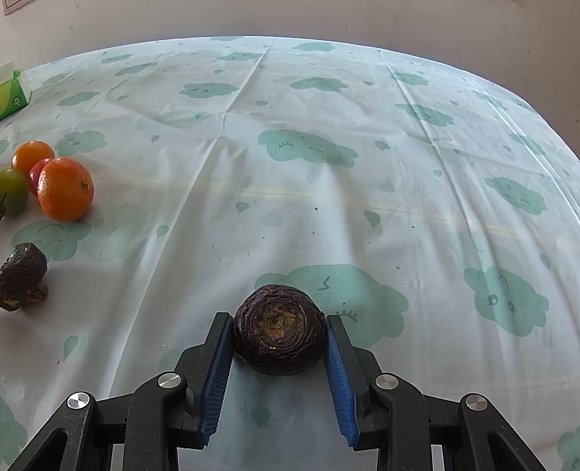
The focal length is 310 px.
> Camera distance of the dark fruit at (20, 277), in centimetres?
10.3 cm
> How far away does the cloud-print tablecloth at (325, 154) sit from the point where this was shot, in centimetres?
21.4 cm
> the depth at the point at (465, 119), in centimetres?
29.5 cm
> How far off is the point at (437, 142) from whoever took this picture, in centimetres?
24.5 cm
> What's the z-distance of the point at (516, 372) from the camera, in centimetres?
11.3 cm
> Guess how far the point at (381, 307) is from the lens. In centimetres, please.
13.7 cm
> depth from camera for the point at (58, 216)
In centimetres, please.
14.5 cm
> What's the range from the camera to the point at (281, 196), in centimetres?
18.2 cm
